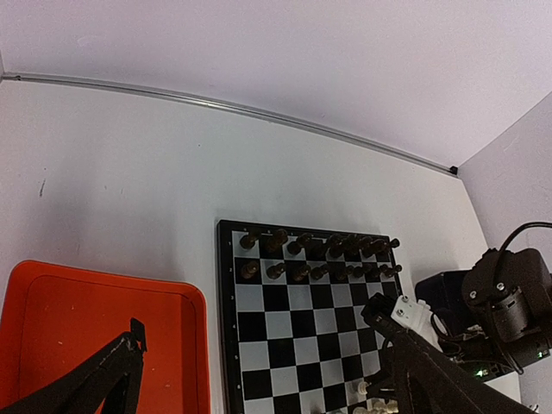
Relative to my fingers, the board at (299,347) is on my right.
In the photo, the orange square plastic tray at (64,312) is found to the left of the gripper.
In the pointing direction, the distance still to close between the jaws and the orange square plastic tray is ten centimetres.
